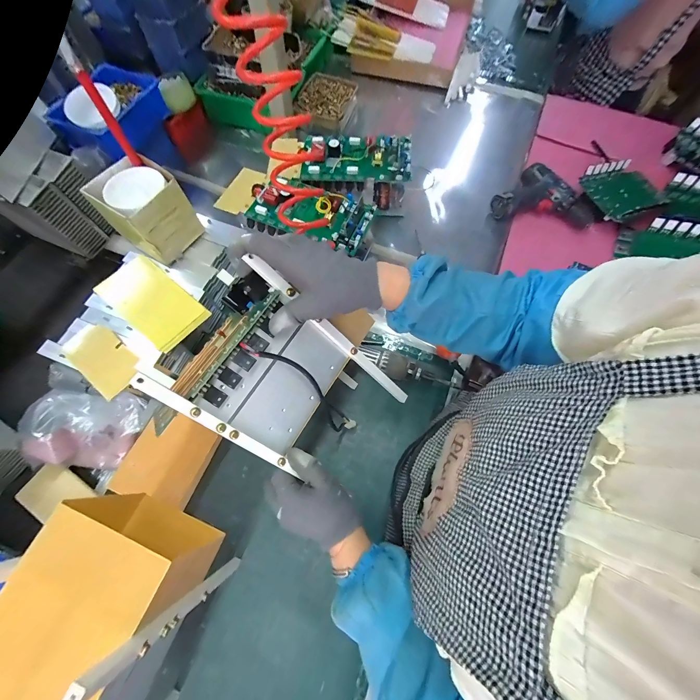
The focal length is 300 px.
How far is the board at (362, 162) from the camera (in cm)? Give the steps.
Opposite edges: (301, 165), (411, 164)
True span ~ 22.8 cm
Span in the image = sqrt((411 - 301)**2 + (165 - 164)**2) = 110 px
Distance = focal length * true span / span in the image = 300 * 22.8 / 110 = 62.2 cm
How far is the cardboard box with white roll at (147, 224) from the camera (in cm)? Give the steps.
Opposite edges: (109, 166), (187, 249)
True span ~ 19.6 cm
Span in the image = sqrt((187 - 109)**2 + (249 - 166)**2) = 114 px
Distance = focal length * true span / span in the image = 300 * 19.6 / 114 = 51.6 cm
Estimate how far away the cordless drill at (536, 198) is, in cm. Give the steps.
Opposite edges: (490, 203), (595, 214)
True span ~ 24.0 cm
Span in the image = sqrt((595 - 490)**2 + (214 - 203)**2) = 106 px
Distance = focal length * true span / span in the image = 300 * 24.0 / 106 = 67.9 cm
